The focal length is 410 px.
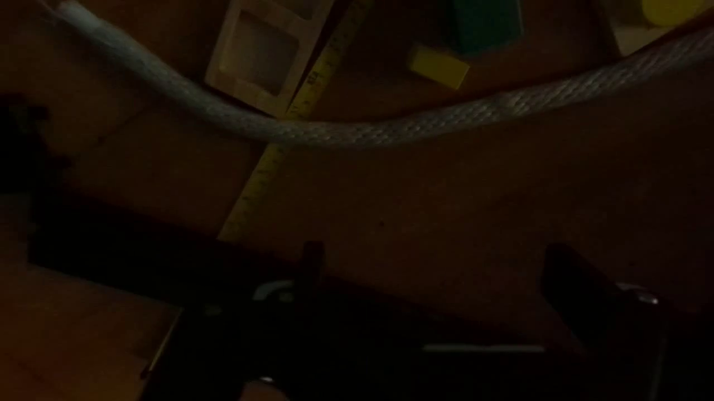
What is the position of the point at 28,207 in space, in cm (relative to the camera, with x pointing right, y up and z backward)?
(-25.0, -0.4, -30.9)

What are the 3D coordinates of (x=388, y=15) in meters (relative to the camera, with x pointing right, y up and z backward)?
(0.018, 0.117, -0.255)

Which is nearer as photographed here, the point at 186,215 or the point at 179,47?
the point at 179,47

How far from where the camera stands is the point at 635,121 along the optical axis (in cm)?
28.7

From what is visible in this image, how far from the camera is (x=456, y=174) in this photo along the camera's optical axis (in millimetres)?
303

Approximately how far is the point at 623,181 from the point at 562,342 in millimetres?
165

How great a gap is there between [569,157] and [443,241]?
0.367 ft

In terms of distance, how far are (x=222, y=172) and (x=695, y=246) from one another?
14.99 inches

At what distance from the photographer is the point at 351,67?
10.56 inches

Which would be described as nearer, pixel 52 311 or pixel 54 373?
pixel 52 311

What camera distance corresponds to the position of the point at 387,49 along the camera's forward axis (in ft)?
0.865

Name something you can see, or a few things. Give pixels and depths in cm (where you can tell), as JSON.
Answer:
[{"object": "yellow block", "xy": [438, 67], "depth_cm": 24.3}, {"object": "pale rope", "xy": [357, 134]}]

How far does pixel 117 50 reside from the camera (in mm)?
247

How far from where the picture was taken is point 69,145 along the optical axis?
289 mm

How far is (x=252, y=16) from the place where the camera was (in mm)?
247

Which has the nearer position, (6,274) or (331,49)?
(331,49)

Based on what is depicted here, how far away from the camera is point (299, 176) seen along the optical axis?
0.994ft

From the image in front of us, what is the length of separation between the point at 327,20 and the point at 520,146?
0.159 m
